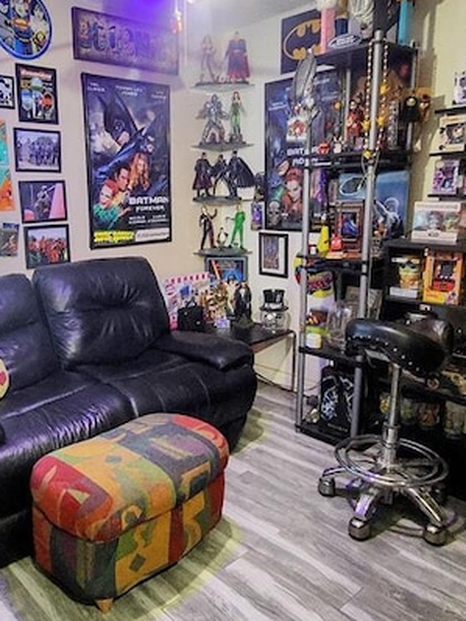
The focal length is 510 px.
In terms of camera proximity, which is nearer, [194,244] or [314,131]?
[314,131]

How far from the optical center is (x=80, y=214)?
3155 mm

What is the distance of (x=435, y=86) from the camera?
2759mm

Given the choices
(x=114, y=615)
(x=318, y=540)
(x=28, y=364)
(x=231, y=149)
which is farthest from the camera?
(x=231, y=149)

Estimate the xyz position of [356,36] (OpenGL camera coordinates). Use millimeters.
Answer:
(564, 1296, -2561)

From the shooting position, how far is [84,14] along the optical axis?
3.00m

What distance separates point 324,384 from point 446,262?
3.11 feet

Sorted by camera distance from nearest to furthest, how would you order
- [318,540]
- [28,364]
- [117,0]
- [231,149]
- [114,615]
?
[114,615] → [318,540] → [28,364] → [117,0] → [231,149]

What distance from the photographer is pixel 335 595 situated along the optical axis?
186cm

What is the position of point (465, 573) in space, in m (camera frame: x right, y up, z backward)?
(0.86, -1.00, -2.01)

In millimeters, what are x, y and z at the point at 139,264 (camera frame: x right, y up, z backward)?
(-619, 290, -3245)

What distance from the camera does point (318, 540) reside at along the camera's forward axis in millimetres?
2153

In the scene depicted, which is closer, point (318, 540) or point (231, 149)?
point (318, 540)

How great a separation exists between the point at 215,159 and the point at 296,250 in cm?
92

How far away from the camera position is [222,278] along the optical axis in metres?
3.86

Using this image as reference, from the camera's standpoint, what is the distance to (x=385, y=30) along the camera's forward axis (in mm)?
2423

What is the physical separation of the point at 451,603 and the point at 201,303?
2372 millimetres

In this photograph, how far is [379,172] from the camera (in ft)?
9.54

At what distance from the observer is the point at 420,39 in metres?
2.77

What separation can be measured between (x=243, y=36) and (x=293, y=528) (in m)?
3.09

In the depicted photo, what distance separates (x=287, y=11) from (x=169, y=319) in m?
2.03

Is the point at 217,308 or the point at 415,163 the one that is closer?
the point at 415,163

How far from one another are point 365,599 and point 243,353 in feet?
4.39
